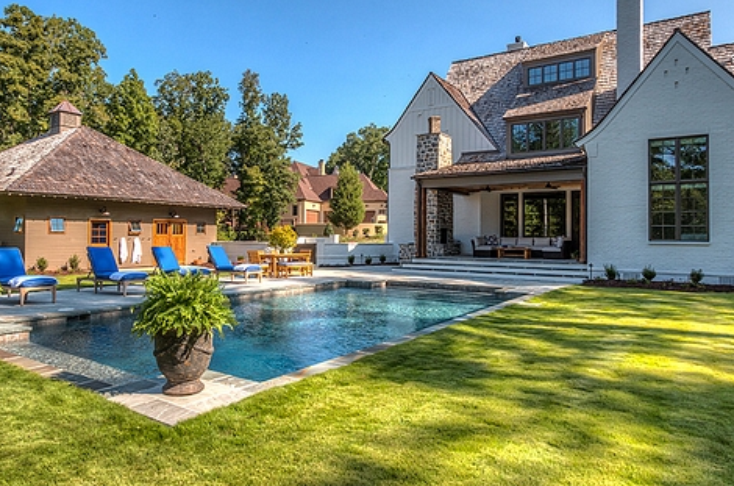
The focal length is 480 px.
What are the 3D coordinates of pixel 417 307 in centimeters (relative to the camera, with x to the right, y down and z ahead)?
(113, 146, 1147)

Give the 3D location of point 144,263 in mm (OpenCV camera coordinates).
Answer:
(-9544, 869, 19966)

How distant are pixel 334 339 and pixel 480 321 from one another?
2.38 m

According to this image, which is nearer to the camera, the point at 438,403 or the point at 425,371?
the point at 438,403

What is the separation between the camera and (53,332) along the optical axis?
7.57m

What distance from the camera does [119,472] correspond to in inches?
114

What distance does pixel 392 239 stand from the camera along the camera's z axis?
2269 cm

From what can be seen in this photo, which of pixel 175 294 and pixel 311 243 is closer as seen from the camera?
pixel 175 294

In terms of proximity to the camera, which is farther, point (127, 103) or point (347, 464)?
point (127, 103)

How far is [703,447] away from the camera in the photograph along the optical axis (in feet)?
11.8

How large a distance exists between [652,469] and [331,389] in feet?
8.01

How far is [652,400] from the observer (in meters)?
4.53

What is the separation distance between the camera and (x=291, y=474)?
9.71ft

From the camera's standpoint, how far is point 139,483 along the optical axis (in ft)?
9.13

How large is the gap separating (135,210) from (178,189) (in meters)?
2.46

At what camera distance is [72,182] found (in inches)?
684

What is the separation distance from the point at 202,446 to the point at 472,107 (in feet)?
71.7

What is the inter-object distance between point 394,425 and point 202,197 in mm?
20600

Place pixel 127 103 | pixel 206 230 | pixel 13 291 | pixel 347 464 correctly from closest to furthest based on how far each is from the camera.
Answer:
pixel 347 464 < pixel 13 291 < pixel 206 230 < pixel 127 103

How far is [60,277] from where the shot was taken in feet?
54.0

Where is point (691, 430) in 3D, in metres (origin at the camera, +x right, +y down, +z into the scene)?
(2.35, 1.36, 3.89)

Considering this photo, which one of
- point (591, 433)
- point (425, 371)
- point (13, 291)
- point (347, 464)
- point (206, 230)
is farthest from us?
point (206, 230)

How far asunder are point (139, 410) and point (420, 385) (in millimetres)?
2527
